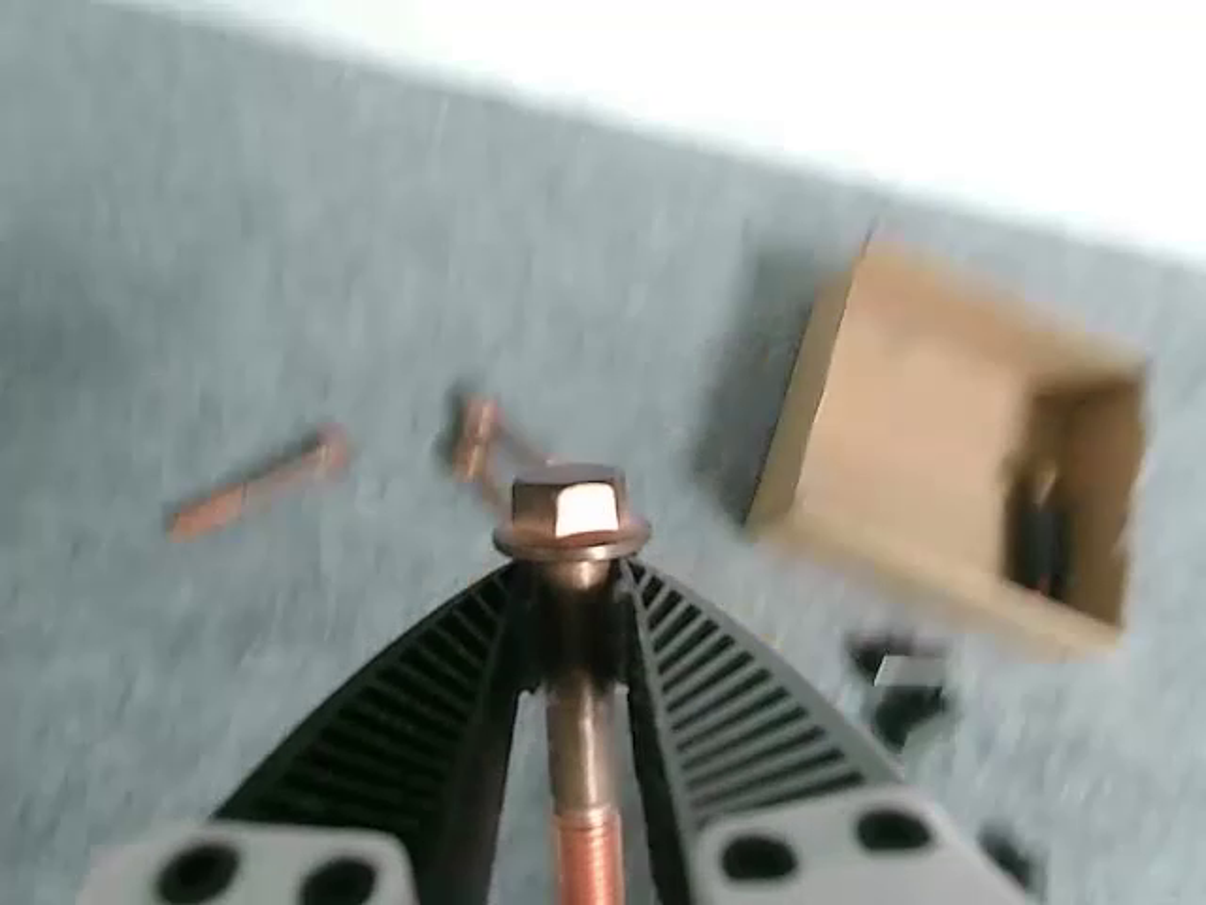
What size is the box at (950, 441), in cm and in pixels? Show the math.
Real size ≈ 16.5 cm
Opposite edges: (792, 375), (1126, 514)
Size in pixels = √((1126 - 792)² + (514 - 375)²) = 362 px
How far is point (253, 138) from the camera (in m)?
0.41
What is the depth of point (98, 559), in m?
0.32
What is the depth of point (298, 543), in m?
0.34
